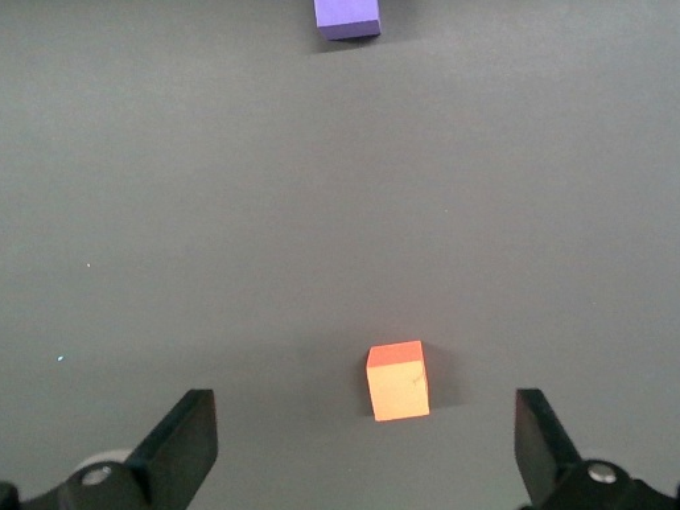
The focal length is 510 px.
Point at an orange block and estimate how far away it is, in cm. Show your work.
Location: (395, 369)
Opposite edges: (392, 345), (402, 418)
Apparent size = √((402 − 392)² + (418 − 345)²) = 74 px
Real size ≈ 8.1 cm
Depth = focal length × real size ÷ apparent size = 510 × 8.1 ÷ 74 = 55.8 cm
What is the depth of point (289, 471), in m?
0.636
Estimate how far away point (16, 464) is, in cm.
65.1
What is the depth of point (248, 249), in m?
0.600
